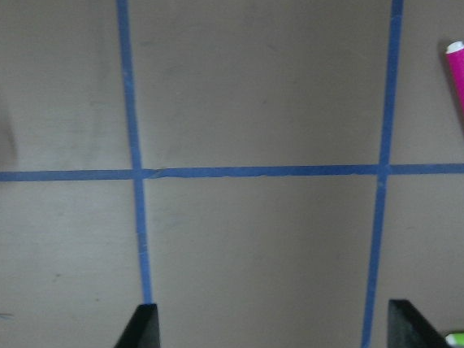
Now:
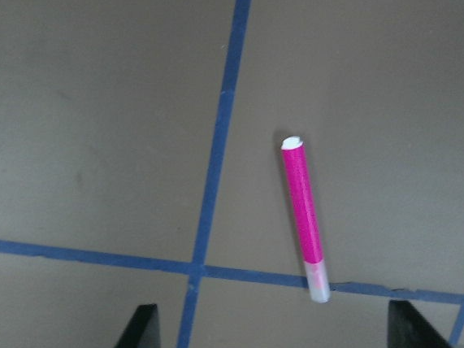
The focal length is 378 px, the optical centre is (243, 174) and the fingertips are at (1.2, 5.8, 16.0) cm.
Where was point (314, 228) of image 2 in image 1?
out of view
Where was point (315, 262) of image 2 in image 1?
out of view
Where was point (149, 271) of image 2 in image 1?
[346, 176]
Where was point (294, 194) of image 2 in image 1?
[461, 91]
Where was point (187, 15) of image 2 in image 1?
out of view
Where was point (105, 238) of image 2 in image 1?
[310, 154]
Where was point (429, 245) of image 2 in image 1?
out of view
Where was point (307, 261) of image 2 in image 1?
out of view
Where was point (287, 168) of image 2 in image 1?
[453, 70]
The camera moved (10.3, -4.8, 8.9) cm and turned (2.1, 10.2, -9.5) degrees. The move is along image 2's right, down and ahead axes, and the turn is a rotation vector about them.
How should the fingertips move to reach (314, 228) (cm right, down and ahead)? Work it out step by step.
Same point in image 1: out of view, so can't triangulate
Depth ≈ 28.6 cm
Right of the camera = (x - centre x) · depth / focal length = (314 - 243) · 28.6 / 378 = 5.4 cm
Down from the camera = (y - centre y) · depth / focal length = (228 - 174) · 28.6 / 378 = 4.1 cm
From the fingertips = (right, down, depth) - fingertips = (5.4, 4.1, 28.6) - (1.2, 5.8, 16.0) = (4.2, -1.7, 12.6) cm
Would the fingertips close on that exact spot? no
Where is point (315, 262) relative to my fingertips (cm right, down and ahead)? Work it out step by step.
Same point in image 1: out of view, so can't triangulate
Depth ≈ 29.2 cm
Right of the camera = (x - centre x) · depth / focal length = (315 - 243) · 29.2 / 378 = 5.6 cm
Down from the camera = (y - centre y) · depth / focal length = (262 - 174) · 29.2 / 378 = 6.8 cm
From the fingertips = (right, down, depth) - fingertips = (5.6, 6.8, 29.2) - (1.2, 5.8, 16.0) = (4.4, 1.0, 13.2) cm
Would the fingertips close on that exact spot? no
